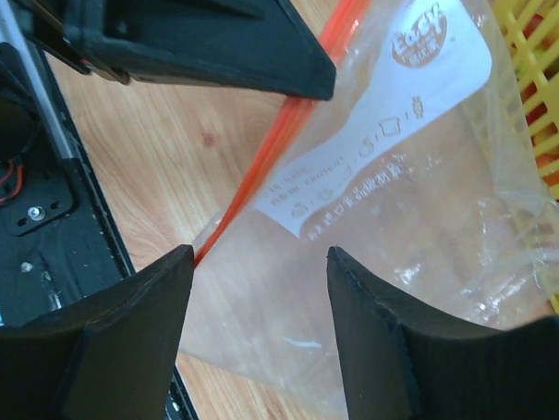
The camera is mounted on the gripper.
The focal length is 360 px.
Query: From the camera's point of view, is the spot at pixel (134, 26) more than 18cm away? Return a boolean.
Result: false
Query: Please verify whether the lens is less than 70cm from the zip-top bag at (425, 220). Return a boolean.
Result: true
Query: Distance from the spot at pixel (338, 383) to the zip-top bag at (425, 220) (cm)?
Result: 16.4cm
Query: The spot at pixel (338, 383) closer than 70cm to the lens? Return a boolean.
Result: true
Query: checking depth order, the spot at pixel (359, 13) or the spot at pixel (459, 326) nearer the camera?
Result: the spot at pixel (459, 326)
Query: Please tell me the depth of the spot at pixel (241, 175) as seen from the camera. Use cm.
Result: 34.4cm
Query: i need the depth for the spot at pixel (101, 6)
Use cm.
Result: 9.7cm
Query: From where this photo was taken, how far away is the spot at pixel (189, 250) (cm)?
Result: 14.2cm
